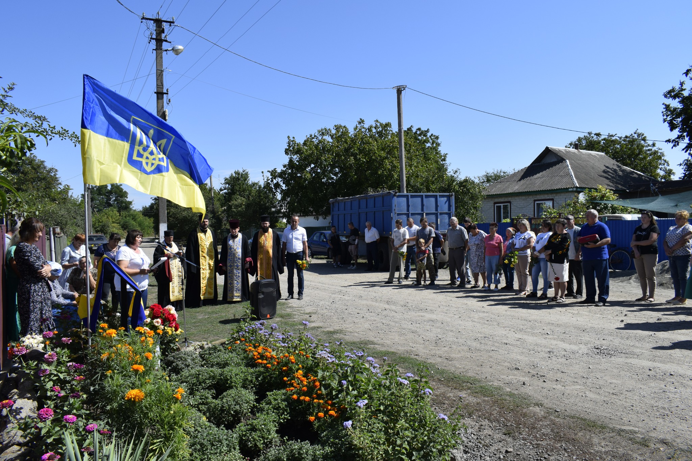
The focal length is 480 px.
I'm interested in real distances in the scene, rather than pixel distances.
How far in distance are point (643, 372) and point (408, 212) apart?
1279 cm

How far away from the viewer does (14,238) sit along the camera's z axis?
5363mm

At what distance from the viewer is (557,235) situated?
396 inches

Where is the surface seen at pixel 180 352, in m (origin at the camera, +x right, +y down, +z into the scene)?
(-1.90, 1.40, 5.54)

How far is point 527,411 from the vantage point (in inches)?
171

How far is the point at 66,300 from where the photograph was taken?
28.3 ft

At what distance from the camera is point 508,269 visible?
1210cm

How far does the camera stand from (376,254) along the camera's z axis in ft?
61.3

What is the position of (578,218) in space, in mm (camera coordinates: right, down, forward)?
(8462, -454, 17547)

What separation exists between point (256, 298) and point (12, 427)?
4.96m

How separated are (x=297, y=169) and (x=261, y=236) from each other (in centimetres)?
2208

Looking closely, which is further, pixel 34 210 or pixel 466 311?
pixel 34 210

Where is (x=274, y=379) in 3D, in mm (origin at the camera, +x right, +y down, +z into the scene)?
(-684, 1420, 4605)

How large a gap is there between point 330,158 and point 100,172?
85.0ft

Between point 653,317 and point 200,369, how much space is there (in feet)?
24.6

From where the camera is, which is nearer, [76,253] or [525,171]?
[76,253]

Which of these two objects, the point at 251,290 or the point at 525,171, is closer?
the point at 251,290

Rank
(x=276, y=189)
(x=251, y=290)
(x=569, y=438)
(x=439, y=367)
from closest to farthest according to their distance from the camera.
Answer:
(x=569, y=438) → (x=439, y=367) → (x=251, y=290) → (x=276, y=189)

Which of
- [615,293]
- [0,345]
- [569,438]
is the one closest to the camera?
[569,438]

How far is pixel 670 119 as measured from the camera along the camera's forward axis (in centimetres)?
2884

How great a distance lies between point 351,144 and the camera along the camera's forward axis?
30.1 m

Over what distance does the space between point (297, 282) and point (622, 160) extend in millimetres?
39699

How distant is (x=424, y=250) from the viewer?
13.4 m
